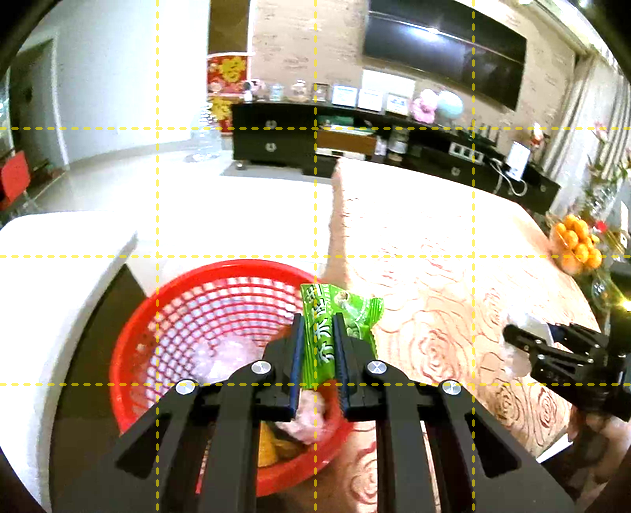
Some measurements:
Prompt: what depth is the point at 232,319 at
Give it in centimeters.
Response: 27.1 centimetres

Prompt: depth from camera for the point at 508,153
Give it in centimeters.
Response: 123.4 centimetres

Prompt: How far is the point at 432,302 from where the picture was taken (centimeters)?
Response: 29.8 centimetres

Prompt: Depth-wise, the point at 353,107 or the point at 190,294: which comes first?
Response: The point at 190,294

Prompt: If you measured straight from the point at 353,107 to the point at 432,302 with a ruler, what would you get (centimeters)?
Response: 125.5 centimetres

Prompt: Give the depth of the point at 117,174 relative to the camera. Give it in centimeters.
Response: 143.4 centimetres

